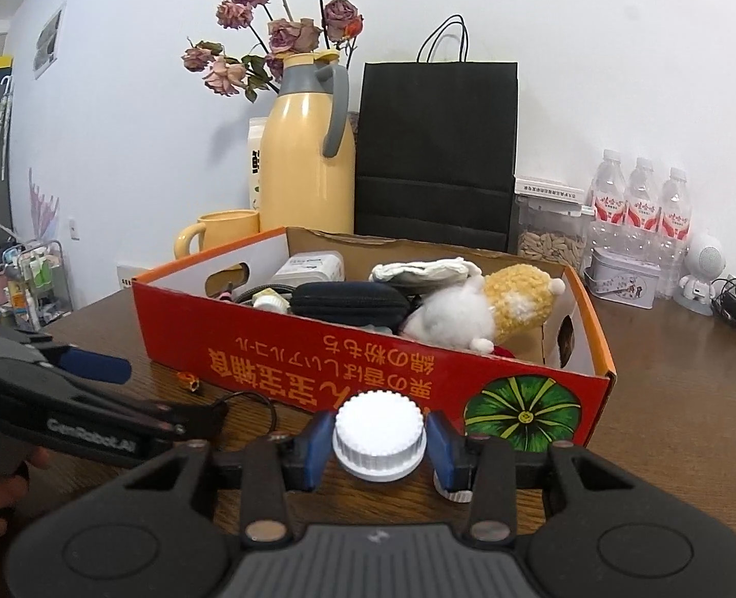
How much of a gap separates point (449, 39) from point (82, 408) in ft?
2.389

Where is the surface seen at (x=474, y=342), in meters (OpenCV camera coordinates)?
(0.064, 0.026, 0.222)

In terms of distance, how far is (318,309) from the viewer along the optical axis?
0.753 ft

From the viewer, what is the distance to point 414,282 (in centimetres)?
23.5

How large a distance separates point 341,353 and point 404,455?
76 mm

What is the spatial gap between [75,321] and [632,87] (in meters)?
0.891

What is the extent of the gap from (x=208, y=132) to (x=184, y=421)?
885 mm

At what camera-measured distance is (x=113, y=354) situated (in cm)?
29.1

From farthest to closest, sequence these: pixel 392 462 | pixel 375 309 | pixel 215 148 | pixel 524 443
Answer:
pixel 215 148 → pixel 375 309 → pixel 524 443 → pixel 392 462

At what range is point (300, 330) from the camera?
0.201 meters

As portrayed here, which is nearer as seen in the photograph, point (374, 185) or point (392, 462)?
point (392, 462)

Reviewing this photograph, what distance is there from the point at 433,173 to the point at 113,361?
49.2 cm

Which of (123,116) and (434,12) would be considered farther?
(123,116)

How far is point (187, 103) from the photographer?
831mm

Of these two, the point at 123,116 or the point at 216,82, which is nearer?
the point at 216,82

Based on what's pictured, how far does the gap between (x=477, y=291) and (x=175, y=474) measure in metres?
0.199

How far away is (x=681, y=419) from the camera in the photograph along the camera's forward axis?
21.5 centimetres

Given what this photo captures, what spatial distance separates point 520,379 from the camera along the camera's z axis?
0.162m

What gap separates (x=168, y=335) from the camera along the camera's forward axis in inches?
10.08

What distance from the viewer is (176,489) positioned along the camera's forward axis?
0.063 metres

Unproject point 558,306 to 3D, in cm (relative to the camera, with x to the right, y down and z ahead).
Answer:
(17.4, 0.5, 32.0)

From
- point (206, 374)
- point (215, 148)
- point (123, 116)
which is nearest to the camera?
point (206, 374)

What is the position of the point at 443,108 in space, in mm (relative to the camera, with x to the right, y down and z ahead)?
(112, -291, 520)
